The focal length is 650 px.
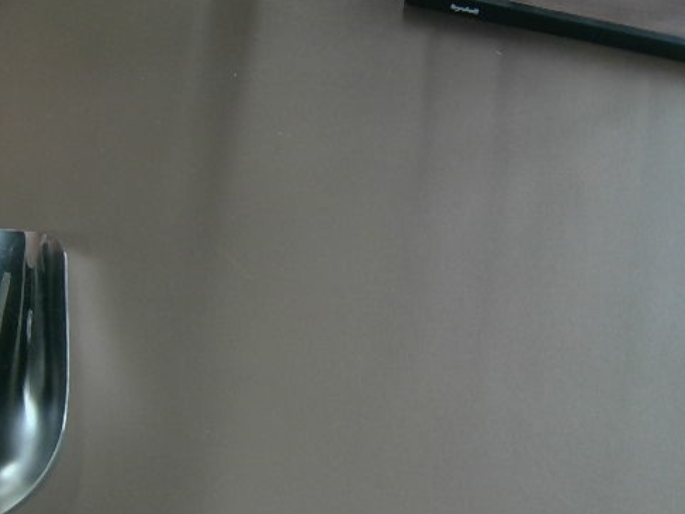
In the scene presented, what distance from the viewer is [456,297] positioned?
0.355m

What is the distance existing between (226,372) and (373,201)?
12.2 cm

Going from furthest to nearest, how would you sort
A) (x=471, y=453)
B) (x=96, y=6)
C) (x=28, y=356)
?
(x=96, y=6), (x=471, y=453), (x=28, y=356)

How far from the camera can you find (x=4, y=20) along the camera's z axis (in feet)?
1.185

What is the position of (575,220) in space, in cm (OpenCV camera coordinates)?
(12.9, -2.0, 36.6)

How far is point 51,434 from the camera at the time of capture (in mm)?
310

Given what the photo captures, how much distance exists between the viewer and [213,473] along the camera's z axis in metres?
0.333

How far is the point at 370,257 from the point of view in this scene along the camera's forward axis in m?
0.355

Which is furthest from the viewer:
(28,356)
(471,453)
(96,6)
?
(96,6)

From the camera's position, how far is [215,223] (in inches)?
13.87

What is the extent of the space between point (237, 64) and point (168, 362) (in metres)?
0.168

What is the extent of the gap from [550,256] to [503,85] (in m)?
0.100

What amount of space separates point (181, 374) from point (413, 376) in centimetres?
12.2

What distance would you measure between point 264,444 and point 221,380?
0.040 m

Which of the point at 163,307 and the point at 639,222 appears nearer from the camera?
the point at 163,307

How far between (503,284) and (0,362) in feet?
0.859

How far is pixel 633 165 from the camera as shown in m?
0.373

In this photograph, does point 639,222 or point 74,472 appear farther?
point 639,222

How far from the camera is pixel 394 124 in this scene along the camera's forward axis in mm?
367

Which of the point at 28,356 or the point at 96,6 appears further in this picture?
the point at 96,6

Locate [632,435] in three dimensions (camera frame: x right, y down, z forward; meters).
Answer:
(0.155, 0.096, 0.350)

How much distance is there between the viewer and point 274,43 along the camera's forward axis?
370mm

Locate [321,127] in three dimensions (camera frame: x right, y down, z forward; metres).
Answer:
(-0.012, -0.071, 0.364)
